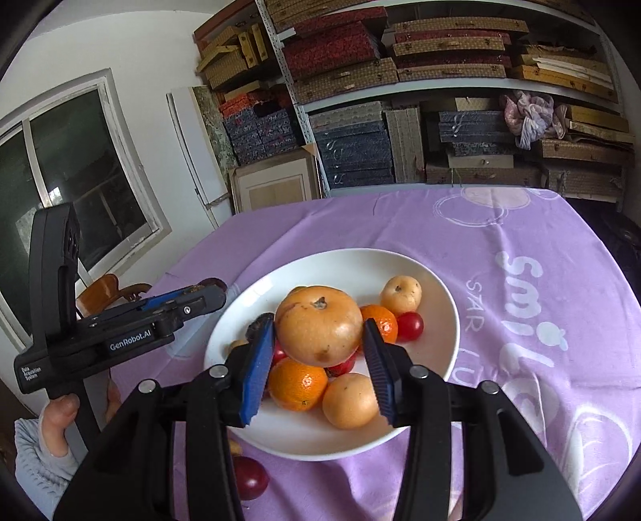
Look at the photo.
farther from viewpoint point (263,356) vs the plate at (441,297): the plate at (441,297)
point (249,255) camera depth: 492 millimeters
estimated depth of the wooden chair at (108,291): 752 millimeters
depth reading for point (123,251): 1085 millimeters
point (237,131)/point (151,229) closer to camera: point (151,229)
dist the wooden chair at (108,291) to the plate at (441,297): 1130 millimeters
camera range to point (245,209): 1549 millimeters
